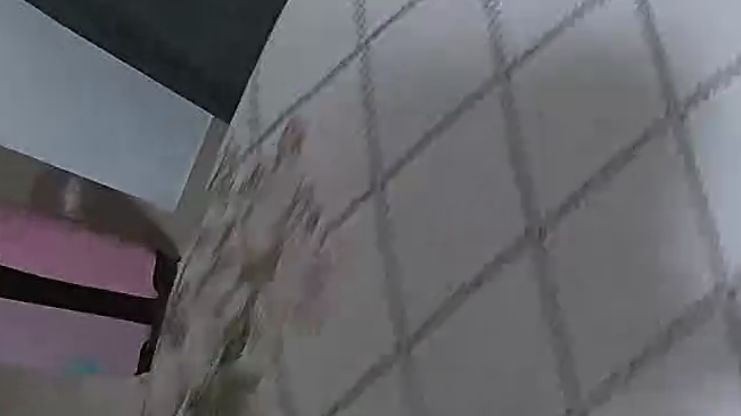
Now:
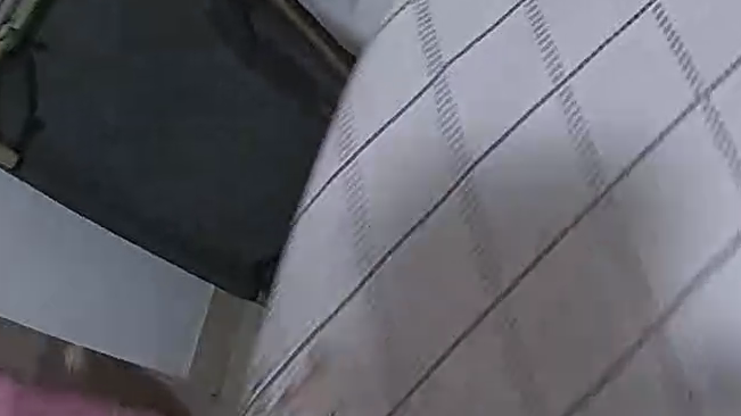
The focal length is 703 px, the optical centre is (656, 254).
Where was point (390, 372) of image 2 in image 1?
[371, 150]
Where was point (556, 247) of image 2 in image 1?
[573, 24]
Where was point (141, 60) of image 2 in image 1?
out of view
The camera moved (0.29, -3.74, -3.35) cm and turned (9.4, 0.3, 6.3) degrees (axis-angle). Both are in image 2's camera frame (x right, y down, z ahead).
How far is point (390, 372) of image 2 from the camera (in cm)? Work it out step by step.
Match in image 1: (371, 150)
Lens distortion: too large to triangulate
Estimated depth ≈ 29.2 cm
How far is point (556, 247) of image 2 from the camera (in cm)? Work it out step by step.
Match in image 1: (573, 24)
Lens distortion: too large to triangulate
Estimated depth ≈ 30.0 cm
